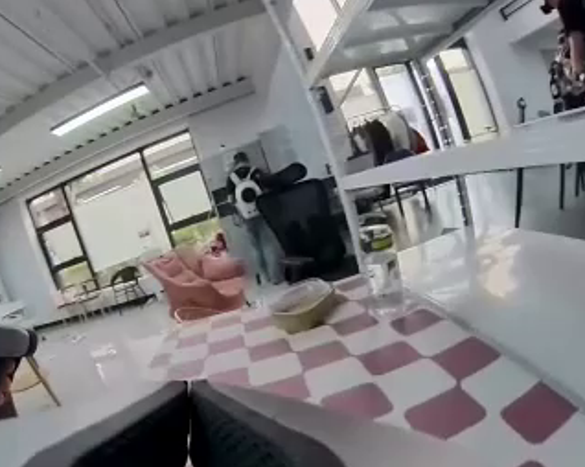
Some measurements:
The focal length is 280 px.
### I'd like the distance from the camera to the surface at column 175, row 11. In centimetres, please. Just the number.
196

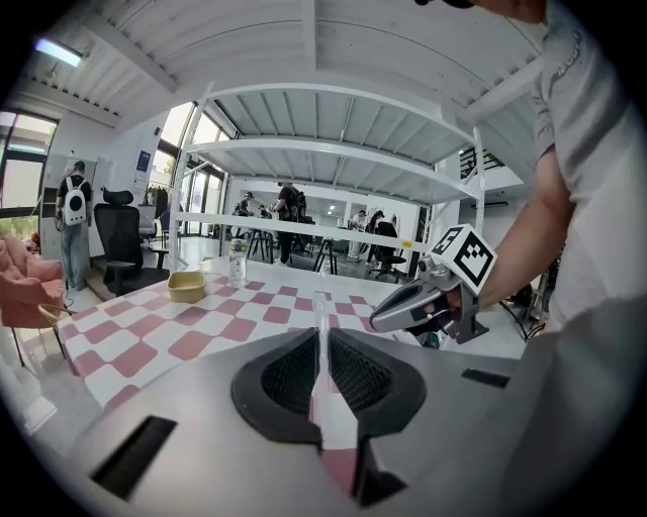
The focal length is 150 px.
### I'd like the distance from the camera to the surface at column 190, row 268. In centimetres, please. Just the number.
85

